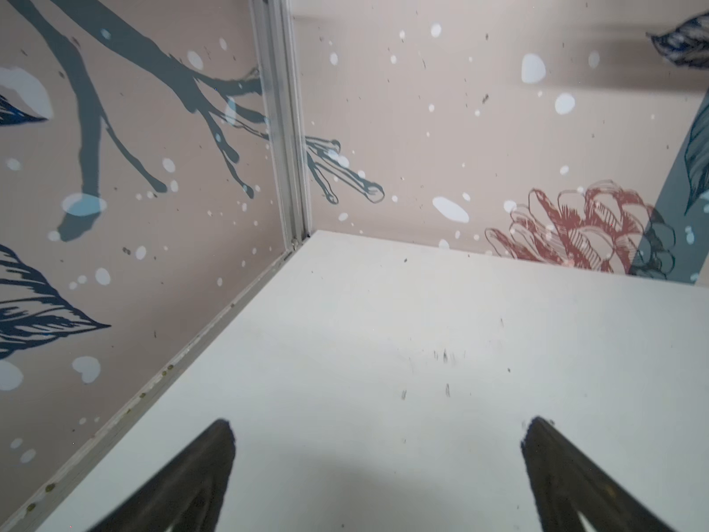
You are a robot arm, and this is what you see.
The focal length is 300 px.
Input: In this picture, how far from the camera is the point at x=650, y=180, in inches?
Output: 14.9 in
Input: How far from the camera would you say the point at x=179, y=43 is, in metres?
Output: 0.317 m
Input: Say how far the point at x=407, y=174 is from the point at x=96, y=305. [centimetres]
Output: 40.8 cm
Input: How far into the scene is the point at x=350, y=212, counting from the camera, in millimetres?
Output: 537 mm
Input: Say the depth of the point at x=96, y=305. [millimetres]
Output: 284 mm
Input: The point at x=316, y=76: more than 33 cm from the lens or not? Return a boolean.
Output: true
